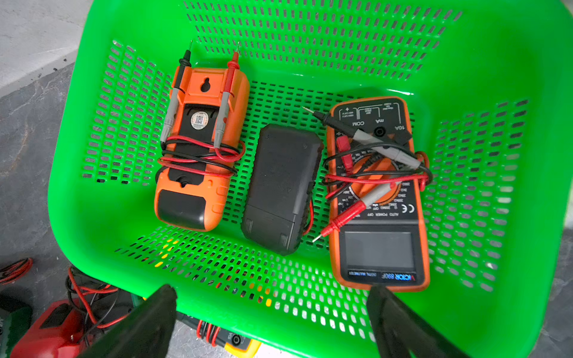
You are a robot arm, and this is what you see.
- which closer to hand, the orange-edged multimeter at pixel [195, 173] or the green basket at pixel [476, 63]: The orange-edged multimeter
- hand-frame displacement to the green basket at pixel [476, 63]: Right: 16.3 cm; up: 9.3 cm; forward: 12.6 cm
